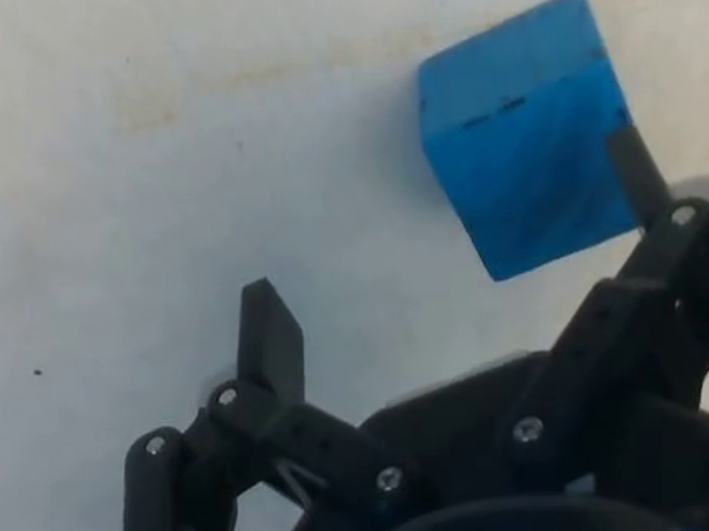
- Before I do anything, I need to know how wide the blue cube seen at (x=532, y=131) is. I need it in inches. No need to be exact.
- about 2 in
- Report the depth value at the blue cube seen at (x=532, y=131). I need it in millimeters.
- about 250 mm
